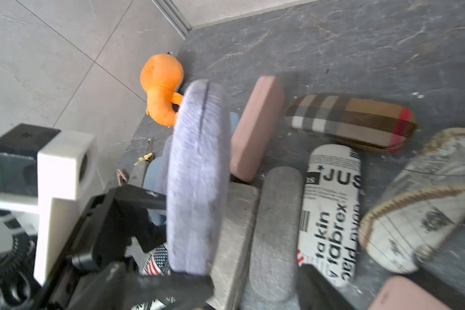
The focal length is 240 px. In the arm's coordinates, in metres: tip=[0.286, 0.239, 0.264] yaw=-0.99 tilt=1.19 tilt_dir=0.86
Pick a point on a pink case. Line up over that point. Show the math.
Pink case: at (264, 108)
Where the gripper would land: (346, 309)
Offset right in the picture ≈ -0.035 m
Offset up in the picture ≈ 0.242 m
Picture right, in the arm's axes = (cos(yaw), sin(yaw)) = (cos(-0.99), sin(-0.99)) = (0.549, -0.836)
Picture up, in the arm's axes = (-sin(yaw), cos(yaw)) = (0.836, 0.549)
Move = offset right · picture right + offset up · picture up = -0.035 · (0.549, -0.836) + 0.242 · (0.836, 0.549) = (0.183, 0.162) m
Goal = tip + move = (0.286, 0.239) + (0.183, 0.162) = (0.469, 0.401) m
Distance to move = √(0.183² + 0.162²) = 0.244 m
Lined up to begin with (within 0.02 m)? 0.244 ≥ 0.02, so no
